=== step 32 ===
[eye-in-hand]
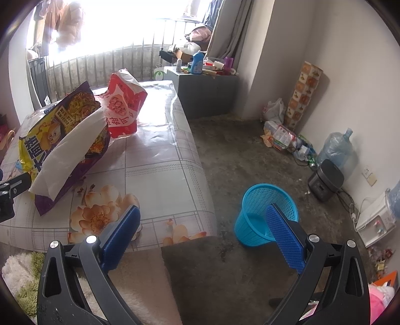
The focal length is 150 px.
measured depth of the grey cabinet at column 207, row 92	1173 mm
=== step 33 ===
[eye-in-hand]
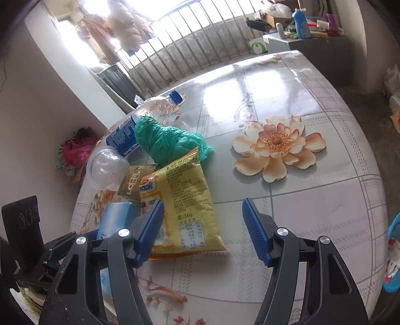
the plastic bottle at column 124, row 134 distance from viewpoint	262 mm
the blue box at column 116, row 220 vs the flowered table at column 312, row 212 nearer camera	the flowered table
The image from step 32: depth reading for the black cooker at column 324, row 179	789 mm
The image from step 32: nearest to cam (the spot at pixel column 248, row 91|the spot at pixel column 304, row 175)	the spot at pixel column 304, row 175
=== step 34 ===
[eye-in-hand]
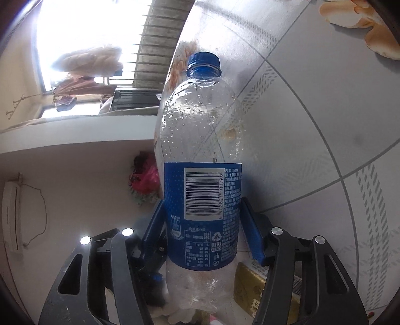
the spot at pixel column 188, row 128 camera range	121 mm
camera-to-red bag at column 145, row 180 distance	1168 mm
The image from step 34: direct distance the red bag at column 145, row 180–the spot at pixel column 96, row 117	710 mm
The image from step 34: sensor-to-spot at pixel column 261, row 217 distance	92 mm
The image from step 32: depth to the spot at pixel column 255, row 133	1323 mm
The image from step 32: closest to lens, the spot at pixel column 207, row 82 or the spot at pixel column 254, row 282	the spot at pixel column 254, row 282
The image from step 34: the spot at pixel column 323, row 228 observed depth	66 mm
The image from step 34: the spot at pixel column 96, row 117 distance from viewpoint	1034 mm
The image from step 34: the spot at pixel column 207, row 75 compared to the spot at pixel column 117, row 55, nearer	the spot at pixel column 207, row 75
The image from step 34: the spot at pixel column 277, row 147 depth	98 mm
